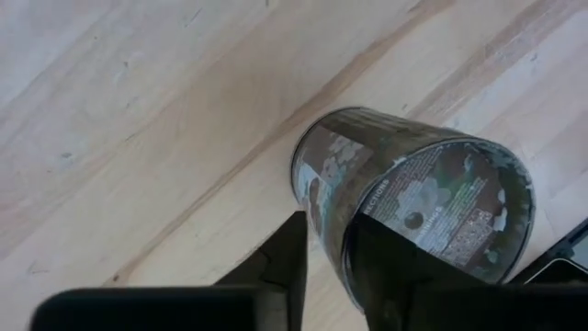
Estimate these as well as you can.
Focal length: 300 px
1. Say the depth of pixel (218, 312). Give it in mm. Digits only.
36
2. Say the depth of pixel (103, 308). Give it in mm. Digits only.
36
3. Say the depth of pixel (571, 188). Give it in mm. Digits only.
235
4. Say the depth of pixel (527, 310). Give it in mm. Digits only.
35
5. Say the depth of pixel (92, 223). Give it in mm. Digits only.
161
